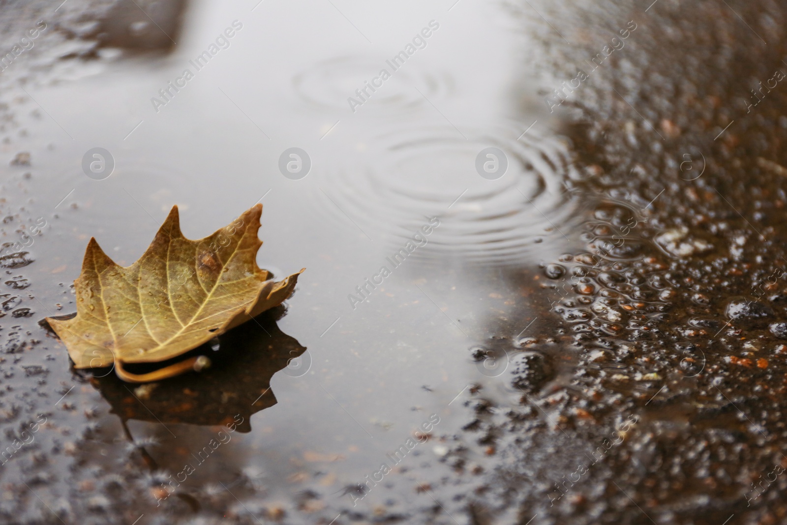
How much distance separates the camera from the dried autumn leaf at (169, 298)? about 36.8 centimetres
